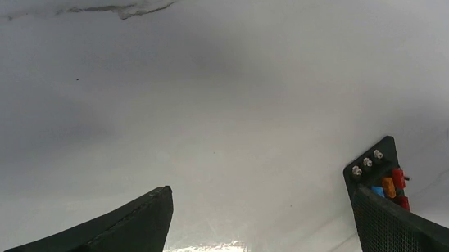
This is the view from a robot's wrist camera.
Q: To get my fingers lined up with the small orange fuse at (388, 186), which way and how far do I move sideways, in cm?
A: right 11.8
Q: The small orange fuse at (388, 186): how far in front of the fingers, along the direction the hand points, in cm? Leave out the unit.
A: 7.4
